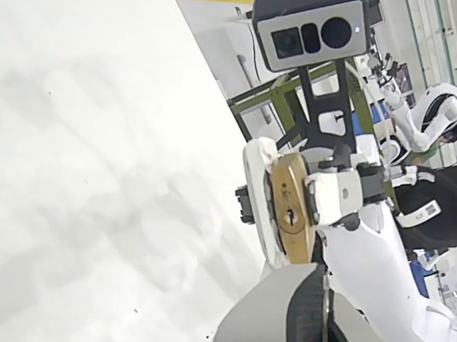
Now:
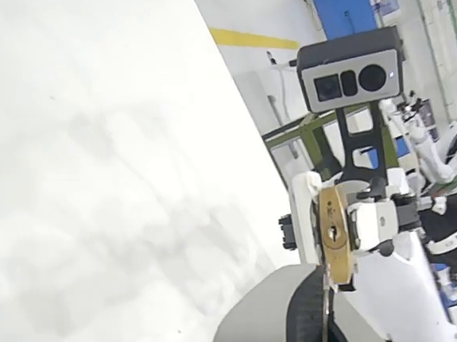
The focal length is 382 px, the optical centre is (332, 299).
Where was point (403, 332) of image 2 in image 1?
[374, 305]
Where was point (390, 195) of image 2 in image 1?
[355, 165]
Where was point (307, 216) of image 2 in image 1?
[262, 188]
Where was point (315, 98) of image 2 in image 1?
[273, 55]
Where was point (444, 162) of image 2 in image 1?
[420, 129]
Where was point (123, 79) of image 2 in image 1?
[64, 33]
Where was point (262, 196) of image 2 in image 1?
[227, 164]
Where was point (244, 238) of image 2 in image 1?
[207, 209]
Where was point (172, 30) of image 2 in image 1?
out of view
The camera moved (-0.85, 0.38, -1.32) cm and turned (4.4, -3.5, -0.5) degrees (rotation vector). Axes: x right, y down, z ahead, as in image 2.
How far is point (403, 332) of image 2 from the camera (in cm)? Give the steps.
Same point in image 1: (374, 305)
Lens distortion: small
Corrected for the turn = (374, 305) rotated by (-4.4, 3.5, 0.5) degrees = (398, 335)
Parallax in x = 398 − 403 = -5 px, too small to triangulate
Estimated depth ≈ 44.8 cm
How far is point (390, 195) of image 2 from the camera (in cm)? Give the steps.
Same point in image 1: (355, 165)
Lens distortion: small
Corrected for the turn = (355, 165) rotated by (-4.4, 3.5, 0.5) degrees = (379, 197)
Parallax in x = 379 − 390 = -11 px
Pixels from centre = 379 − 332 = 47 px
Depth = (focal length × move right − pixels from centre × move ahead) / parallax = (382 × (-0.85) − 47 × (-1.32)) / (-11) = (-324.7 − (-62.04)) / (-11) = -262.66 / (-11) = 23.9 cm
